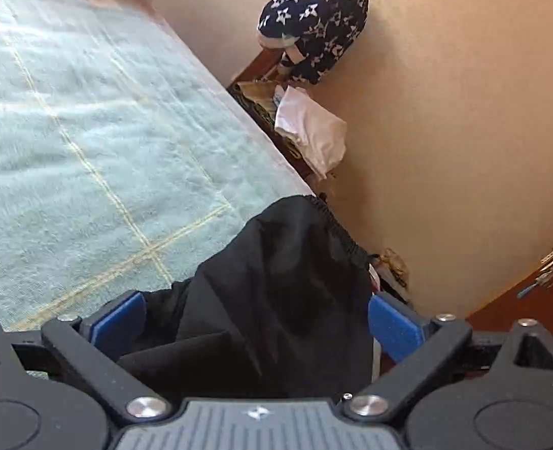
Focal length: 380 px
What's the range from the camera to the spot at pixel <322, 154>?
Answer:
1.17m.
Tell me the distance from the camera to the spot at pixel <179, 156>.
Answer:
Estimated at 0.40m.
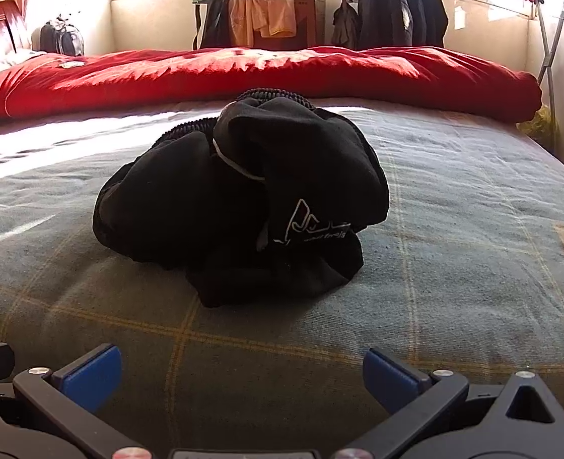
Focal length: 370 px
What's the range from the camera to the spot at pixel <268, 419>?
Answer:
0.22m.
Tell me the distance from the camera to the spot at pixel <414, 171>.
Answer:
Estimated at 0.48m.
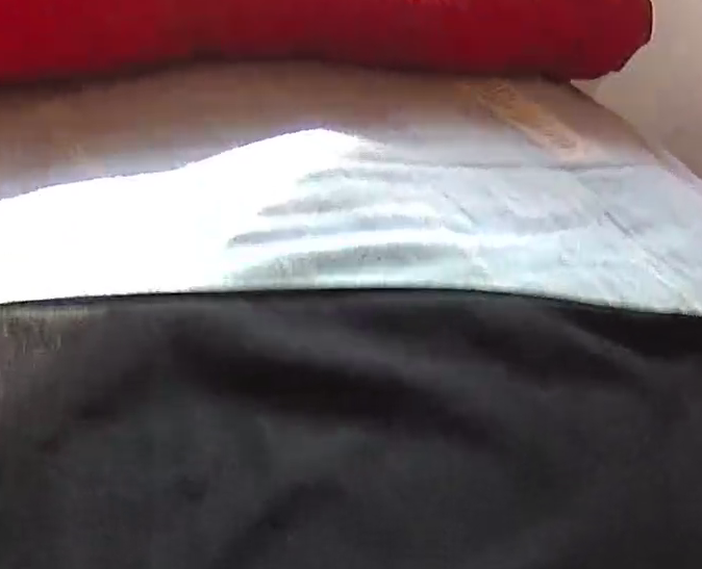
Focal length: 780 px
What's the range from the camera to the spot at pixel <237, 124>?
Answer:
0.47m.
Tell me the distance from the camera to the spot at pixel <401, 466>.
Answer:
Estimated at 0.27m.
